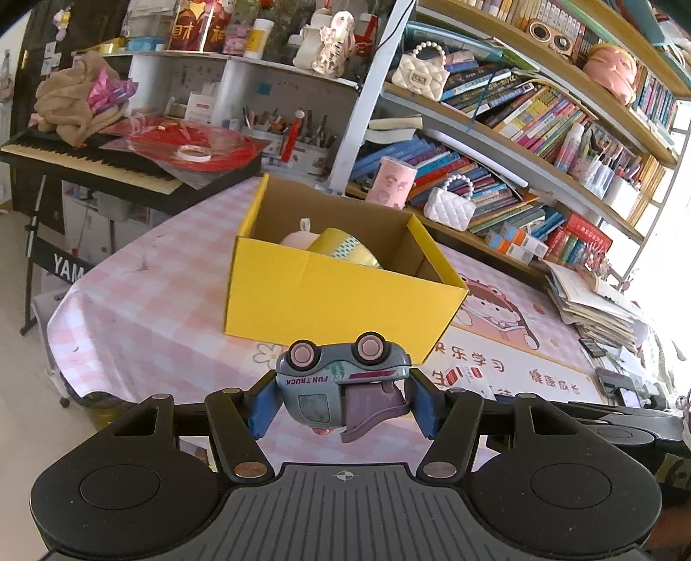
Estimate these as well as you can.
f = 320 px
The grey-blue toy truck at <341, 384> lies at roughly 11.9 cm from the camera.
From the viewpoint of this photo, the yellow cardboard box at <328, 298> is 30.6 cm away.
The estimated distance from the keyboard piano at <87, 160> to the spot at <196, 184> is 36.8 cm.
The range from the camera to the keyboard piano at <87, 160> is 53.7 cm.
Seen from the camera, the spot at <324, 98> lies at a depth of 89.5 cm.
